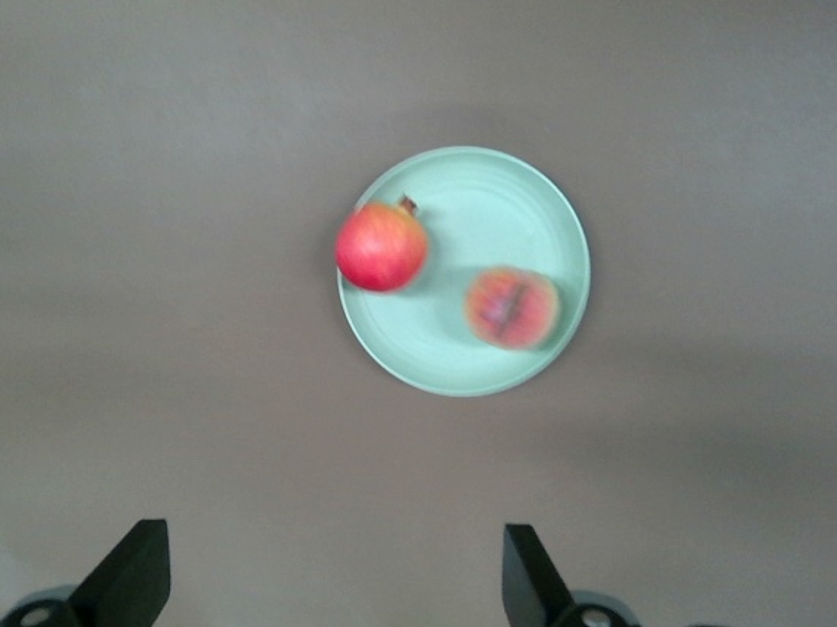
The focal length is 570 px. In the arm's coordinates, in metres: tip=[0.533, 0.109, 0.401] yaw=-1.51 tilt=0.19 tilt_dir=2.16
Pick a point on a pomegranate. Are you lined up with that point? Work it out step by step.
Pomegranate: at (383, 245)
Where the gripper would land: (432, 304)
Error right in the picture ≈ -0.038 m
Error up in the picture ≈ 0.060 m
Picture right, in the arm's axes = (cos(yaw), sin(yaw)) = (cos(-1.51), sin(-1.51)) = (0.061, -0.998)
Picture up, in the arm's axes = (-sin(yaw), cos(yaw)) = (0.998, 0.061)
Move = error right × picture right + error up × picture up = -0.038 × (0.061, -0.998) + 0.060 × (0.998, 0.061) = (0.058, 0.042) m
Target = tip + move = (0.533, 0.109) + (0.058, 0.042) = (0.591, 0.151) m
Length of the move = √(0.058² + 0.042²) = 0.072 m
Lined up (within 0.02 m)? 0.072 ≥ 0.02, so no
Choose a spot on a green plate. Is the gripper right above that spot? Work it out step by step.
Green plate: at (490, 210)
Where the gripper would land: (432, 304)
Error right in the picture ≈ 0.051 m
Error up in the picture ≈ 0.088 m
Picture right, in the arm's axes = (cos(yaw), sin(yaw)) = (cos(-1.51), sin(-1.51)) = (0.061, -0.998)
Picture up, in the arm's axes = (-sin(yaw), cos(yaw)) = (0.998, 0.061)
Move = error right × picture right + error up × picture up = 0.051 × (0.061, -0.998) + 0.088 × (0.998, 0.061) = (0.091, -0.046) m
Target = tip + move = (0.533, 0.109) + (0.091, -0.046) = (0.624, 0.063) m
Length of the move = √(0.091² + (-0.046)²) = 0.102 m
Lined up (within 0.02 m)? 0.102 ≥ 0.02, so no
